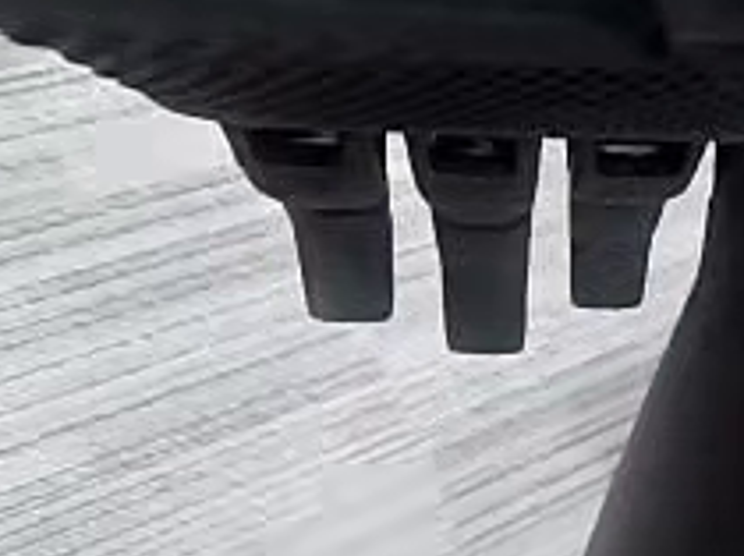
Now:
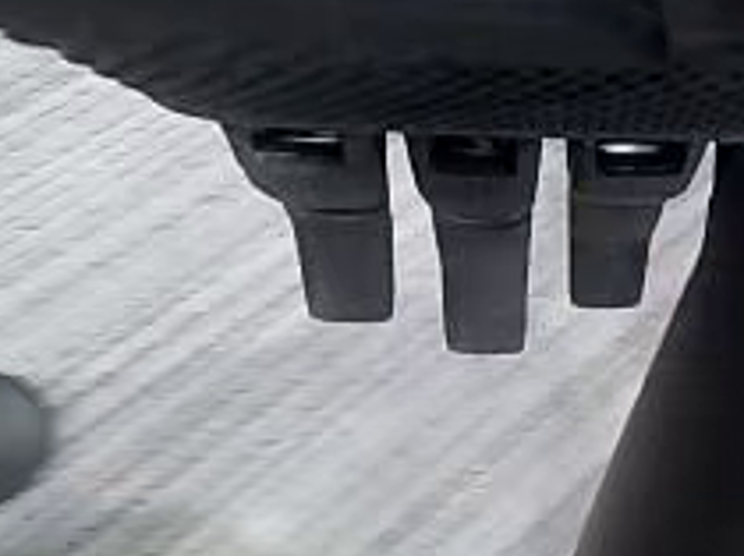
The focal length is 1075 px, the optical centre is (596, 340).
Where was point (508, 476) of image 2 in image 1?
out of view
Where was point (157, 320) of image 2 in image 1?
out of view
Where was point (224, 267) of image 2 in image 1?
out of view
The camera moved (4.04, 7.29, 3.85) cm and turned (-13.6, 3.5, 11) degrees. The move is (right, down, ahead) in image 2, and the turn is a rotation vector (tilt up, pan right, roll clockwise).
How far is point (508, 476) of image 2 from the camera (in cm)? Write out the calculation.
In image 1: out of view, so can't triangulate
Estimated depth ≈ 62.6 cm
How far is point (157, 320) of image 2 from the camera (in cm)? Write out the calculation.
In image 1: out of view, so can't triangulate
Estimated depth ≈ 55.7 cm
